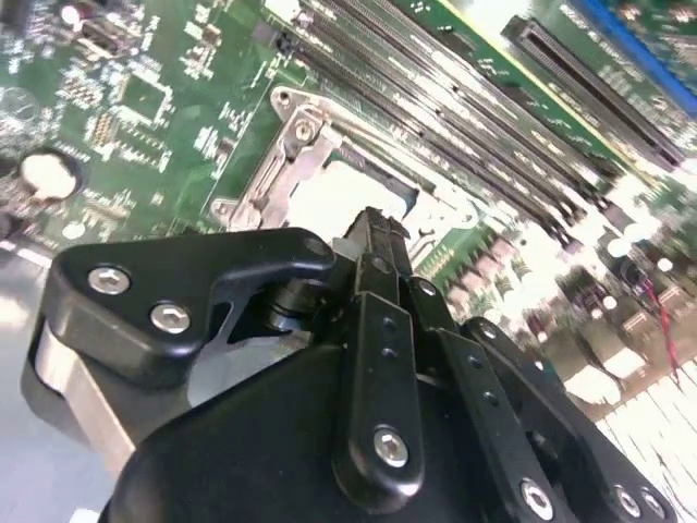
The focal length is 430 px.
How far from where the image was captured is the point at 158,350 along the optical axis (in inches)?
2.55

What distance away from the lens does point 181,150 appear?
0.177m

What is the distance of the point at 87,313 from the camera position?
0.065 metres

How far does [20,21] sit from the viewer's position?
151 millimetres

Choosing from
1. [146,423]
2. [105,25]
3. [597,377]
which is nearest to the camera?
[146,423]

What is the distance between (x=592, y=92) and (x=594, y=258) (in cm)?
8.4

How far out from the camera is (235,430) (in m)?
0.061

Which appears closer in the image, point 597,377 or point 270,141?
point 270,141

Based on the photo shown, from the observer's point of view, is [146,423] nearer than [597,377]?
Yes

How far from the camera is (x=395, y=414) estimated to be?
0.069m

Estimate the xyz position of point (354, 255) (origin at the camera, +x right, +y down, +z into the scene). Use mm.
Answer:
(2, -1, 127)

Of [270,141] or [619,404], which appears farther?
[619,404]

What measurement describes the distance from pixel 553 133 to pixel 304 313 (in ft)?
0.426

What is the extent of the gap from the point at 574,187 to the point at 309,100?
0.117 metres

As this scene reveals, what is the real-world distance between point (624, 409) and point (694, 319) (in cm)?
5.3

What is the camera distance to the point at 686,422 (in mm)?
186

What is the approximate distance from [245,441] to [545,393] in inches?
2.84

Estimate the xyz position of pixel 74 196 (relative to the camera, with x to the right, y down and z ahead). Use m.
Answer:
(-0.119, -0.027, 0.187)

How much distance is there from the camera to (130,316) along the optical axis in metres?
0.067

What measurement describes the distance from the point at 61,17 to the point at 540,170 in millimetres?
191

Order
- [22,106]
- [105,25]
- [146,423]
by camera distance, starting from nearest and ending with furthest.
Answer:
[146,423], [105,25], [22,106]

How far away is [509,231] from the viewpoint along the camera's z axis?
19.9 cm

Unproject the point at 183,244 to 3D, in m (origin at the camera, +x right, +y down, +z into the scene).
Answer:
(-0.033, -0.003, 0.087)
